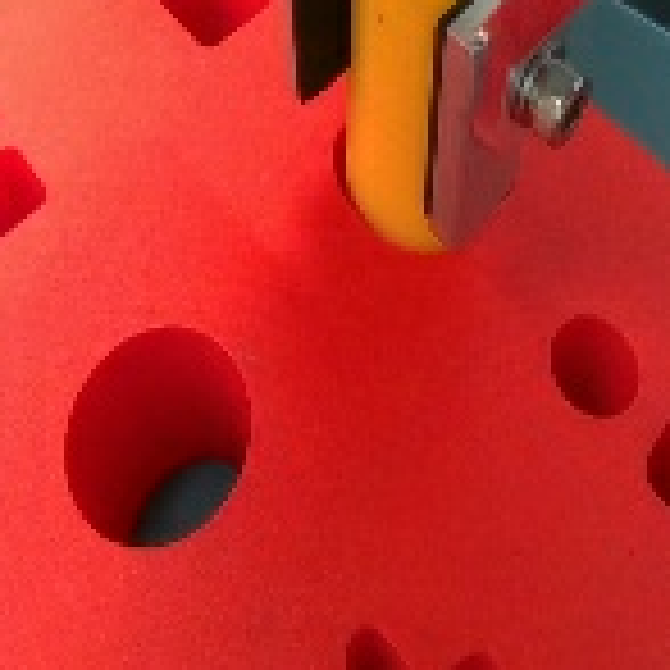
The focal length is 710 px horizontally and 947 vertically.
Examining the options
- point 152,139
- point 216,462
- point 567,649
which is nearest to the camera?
point 567,649

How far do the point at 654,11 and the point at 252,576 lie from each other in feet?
0.736

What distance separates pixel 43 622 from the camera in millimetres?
127

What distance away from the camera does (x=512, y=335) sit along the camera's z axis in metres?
0.149

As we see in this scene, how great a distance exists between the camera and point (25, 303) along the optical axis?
0.153 metres

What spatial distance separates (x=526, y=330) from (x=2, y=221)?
0.128m

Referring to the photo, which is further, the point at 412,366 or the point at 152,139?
the point at 152,139

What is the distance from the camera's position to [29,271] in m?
0.156

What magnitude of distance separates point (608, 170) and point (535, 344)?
0.143 ft

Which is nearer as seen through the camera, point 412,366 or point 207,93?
point 412,366

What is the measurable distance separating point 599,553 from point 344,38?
0.090 meters

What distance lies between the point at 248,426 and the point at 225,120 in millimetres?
59

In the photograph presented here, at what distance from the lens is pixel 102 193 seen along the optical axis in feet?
0.540

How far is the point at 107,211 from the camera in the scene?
0.163 meters

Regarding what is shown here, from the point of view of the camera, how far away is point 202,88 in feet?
0.585

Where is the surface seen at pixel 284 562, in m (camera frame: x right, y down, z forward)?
(-0.009, 0.031, 0.131)

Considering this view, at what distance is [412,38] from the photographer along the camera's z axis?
12.5 centimetres

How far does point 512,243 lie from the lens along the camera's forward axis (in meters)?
0.159

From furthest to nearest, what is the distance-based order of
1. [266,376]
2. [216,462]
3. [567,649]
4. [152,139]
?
1. [216,462]
2. [152,139]
3. [266,376]
4. [567,649]

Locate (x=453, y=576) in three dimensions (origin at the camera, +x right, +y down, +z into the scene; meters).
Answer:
(0.021, 0.032, 0.130)

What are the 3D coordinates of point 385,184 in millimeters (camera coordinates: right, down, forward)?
(11, -24, 149)

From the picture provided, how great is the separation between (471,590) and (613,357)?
53 mm

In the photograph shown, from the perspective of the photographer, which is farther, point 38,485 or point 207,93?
point 207,93
